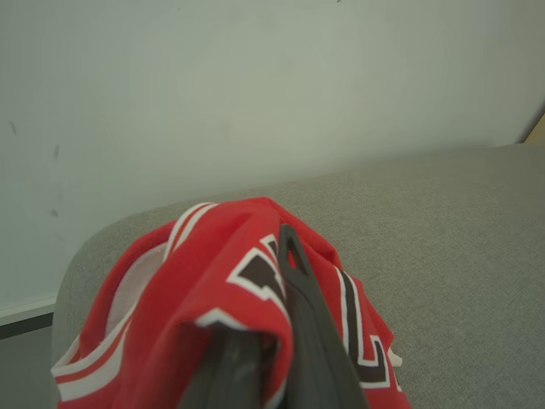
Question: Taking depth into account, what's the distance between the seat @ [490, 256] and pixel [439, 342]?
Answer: 11.2cm.

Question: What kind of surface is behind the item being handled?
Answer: It is a plain grey surface that looks like woven fabric, set against a wall.

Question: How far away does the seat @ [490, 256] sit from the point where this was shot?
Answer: 22.5cm.

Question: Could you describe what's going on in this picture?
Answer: A dark gripper reaches in from the bottom of the view and appears to be holding a bunched-up red garment with white and black trim. Behind it is a grey, fabric-like surface with a rounded corner. A plain, pale wall with a few small marks fills the background.

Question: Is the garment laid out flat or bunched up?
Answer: It is bunched up and folded over on itself.

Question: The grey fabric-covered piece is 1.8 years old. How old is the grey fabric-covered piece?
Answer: 1.8 years old

